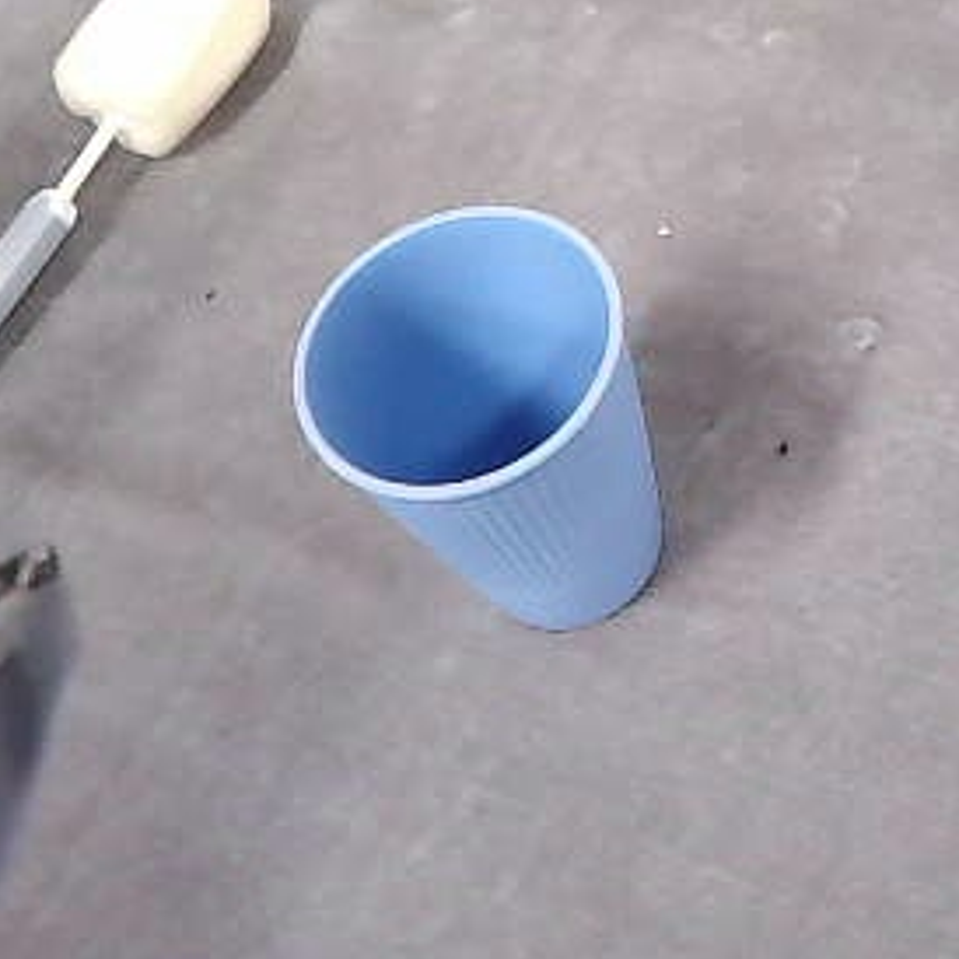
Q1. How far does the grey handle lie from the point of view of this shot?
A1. Approx. 57.2 centimetres

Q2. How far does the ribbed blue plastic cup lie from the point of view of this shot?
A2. Approx. 43.6 centimetres

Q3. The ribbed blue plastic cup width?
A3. Approx. 7.5 centimetres

